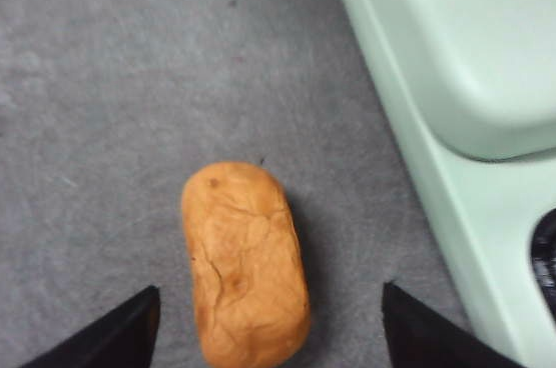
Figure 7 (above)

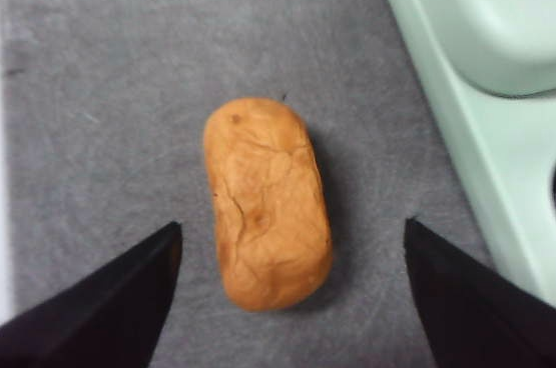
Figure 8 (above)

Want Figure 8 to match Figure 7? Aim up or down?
up
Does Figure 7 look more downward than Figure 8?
no
